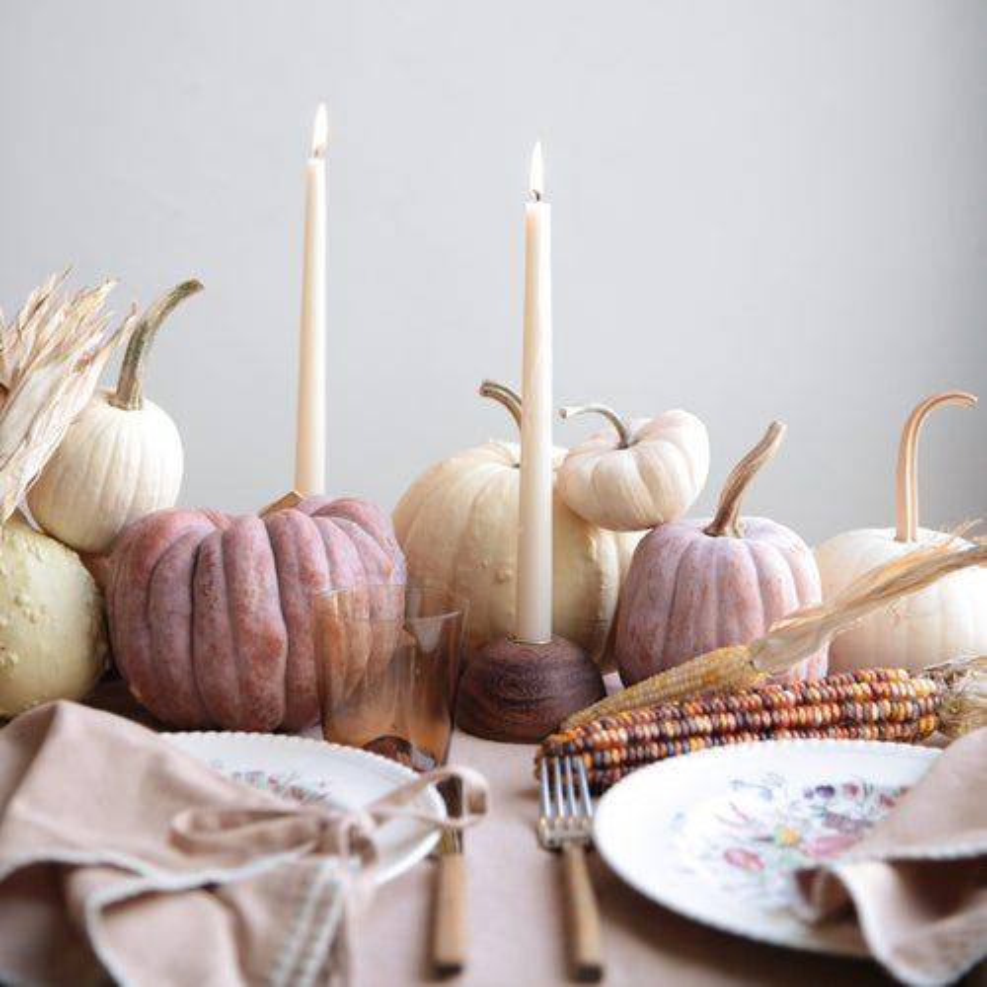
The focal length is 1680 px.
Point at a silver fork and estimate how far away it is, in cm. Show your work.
Position in the image: (573, 847)
Edge pixels: (559, 759), (591, 980)
Size in pixels = √((591 - 559)² + (980 - 759)²) = 223 px
Actual size ≈ 11.9 cm
Distance from the camera = focal length × actual size / size in pixels = 1680 × 11.9 / 223 = 89.7 cm
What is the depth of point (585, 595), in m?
1.180
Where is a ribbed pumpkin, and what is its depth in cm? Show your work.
Position in the image: (235, 608)
Edge pixels: (121, 672), (389, 522)
Size in pixels = √((389 - 121)² + (672 - 522)²) = 307 px
Actual size ≈ 19.1 cm
Distance from the camera = focal length × actual size / size in pixels = 1680 × 19.1 / 307 = 104.5 cm
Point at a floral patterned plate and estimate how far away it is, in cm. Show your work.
Position in the image: (753, 828)
Edge pixels: (607, 859), (938, 753)
Size in pixels = √((938 - 607)² + (859 - 753)²) = 348 px
Actual size ≈ 18.5 cm
Distance from the camera = focal length × actual size / size in pixels = 1680 × 18.5 / 348 = 89.3 cm
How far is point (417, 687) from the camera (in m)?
0.969
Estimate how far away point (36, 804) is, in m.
0.821
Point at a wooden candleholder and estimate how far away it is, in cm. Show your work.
Position in the image: (526, 689)
Edge pixels: (456, 707), (599, 670)
Size in pixels = √((599 - 456)² + (707 - 670)²) = 148 px
Actual size ≈ 9.3 cm
Distance from the camera = focal length × actual size / size in pixels = 1680 × 9.3 / 148 = 105.6 cm
